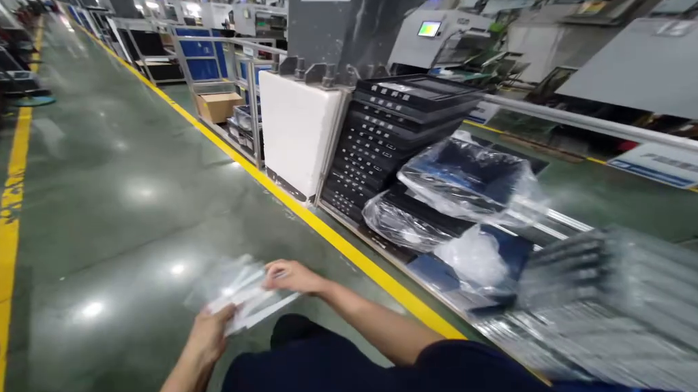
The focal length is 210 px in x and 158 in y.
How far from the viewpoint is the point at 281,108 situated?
42.41 inches

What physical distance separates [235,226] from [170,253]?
427 millimetres

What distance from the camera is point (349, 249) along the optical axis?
158.1cm

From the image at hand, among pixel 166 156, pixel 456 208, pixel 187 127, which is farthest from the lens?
pixel 187 127

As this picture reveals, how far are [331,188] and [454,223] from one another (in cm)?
72.4

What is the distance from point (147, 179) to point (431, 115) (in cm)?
191.4

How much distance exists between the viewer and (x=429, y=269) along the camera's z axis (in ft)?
4.331

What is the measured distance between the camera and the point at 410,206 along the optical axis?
1.078m

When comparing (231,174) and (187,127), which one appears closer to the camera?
(231,174)

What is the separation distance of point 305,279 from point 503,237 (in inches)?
57.43

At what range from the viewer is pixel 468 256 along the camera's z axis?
139.6cm

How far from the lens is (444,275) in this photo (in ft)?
4.191

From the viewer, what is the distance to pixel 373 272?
1.512 meters

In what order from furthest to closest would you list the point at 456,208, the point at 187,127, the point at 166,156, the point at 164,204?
the point at 187,127 → the point at 166,156 → the point at 164,204 → the point at 456,208

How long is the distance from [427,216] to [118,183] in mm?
2016

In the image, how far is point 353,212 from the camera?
147.9 centimetres

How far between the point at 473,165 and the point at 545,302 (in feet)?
2.575

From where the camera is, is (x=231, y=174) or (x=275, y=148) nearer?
(x=275, y=148)

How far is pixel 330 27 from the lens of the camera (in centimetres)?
78.1

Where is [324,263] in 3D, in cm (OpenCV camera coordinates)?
(-17.7, 56.2, 145.2)

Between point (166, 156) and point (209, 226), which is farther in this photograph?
point (166, 156)

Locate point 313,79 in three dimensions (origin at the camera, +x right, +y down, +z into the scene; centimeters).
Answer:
(-16.5, -73.4, 91.4)

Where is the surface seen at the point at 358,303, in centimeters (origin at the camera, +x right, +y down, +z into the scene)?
(0.9, 24.4, 42.2)
